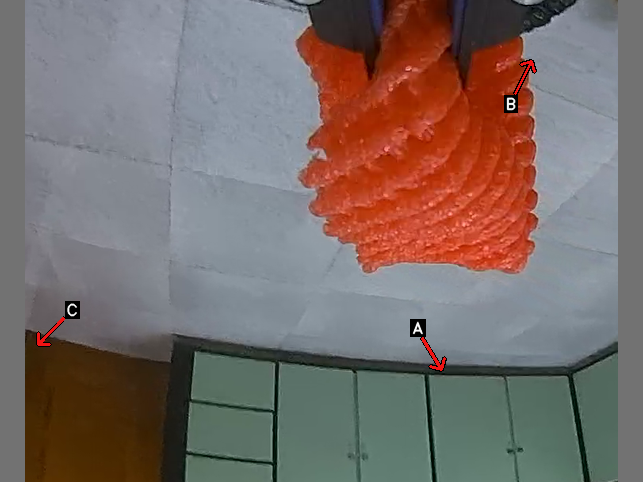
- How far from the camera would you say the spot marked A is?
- 2.28 meters.
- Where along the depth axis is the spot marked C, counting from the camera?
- 2.28 meters.
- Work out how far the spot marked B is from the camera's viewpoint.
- 0.78 meters.
